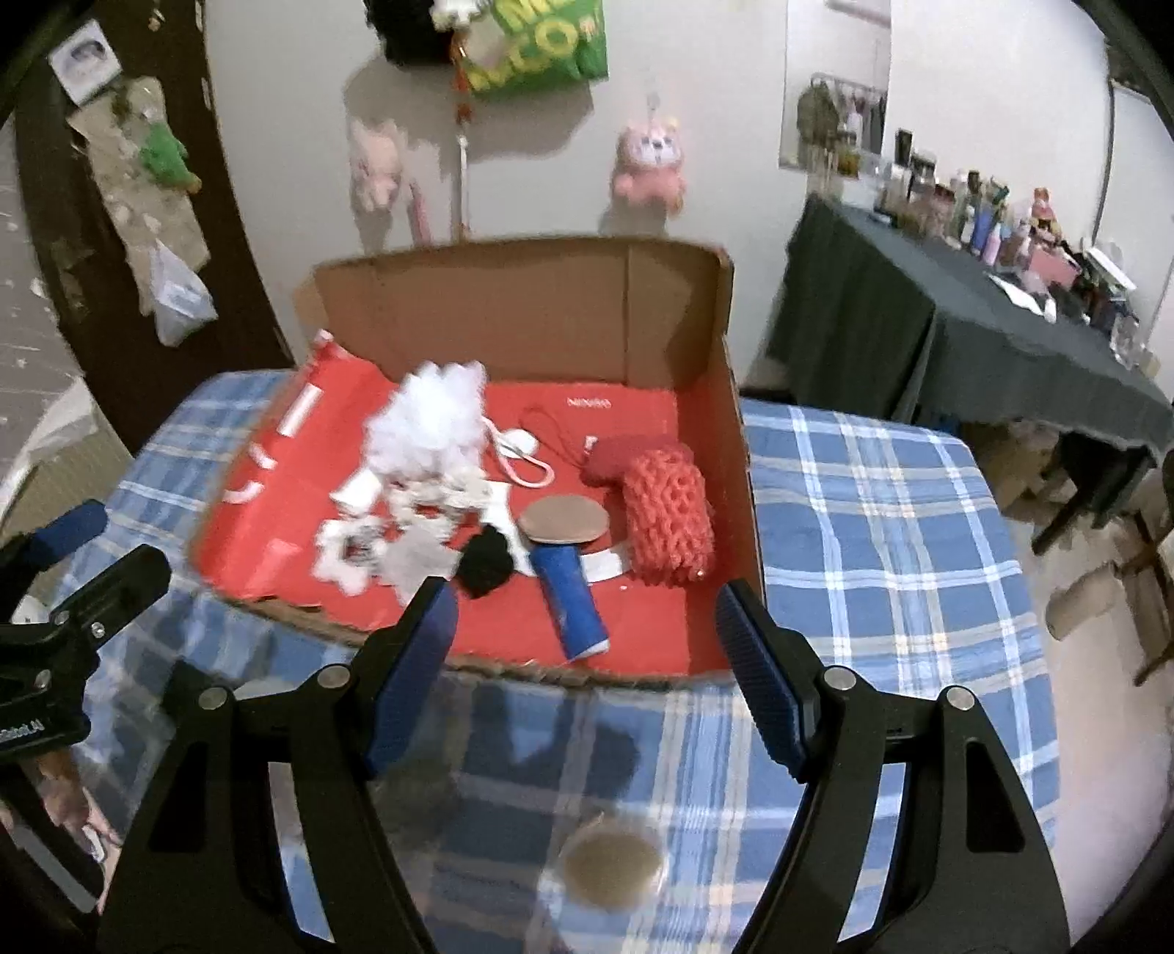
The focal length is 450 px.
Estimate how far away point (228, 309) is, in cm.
115.7
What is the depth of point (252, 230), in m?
1.149
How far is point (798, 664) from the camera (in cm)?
7.4
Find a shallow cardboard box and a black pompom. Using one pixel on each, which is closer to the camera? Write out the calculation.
Shallow cardboard box: at (637, 312), depth ≈ 34.2 cm
Black pompom: at (486, 564), depth ≈ 25.4 cm
Depths: 25.4 < 34.2
Closer to the camera: black pompom
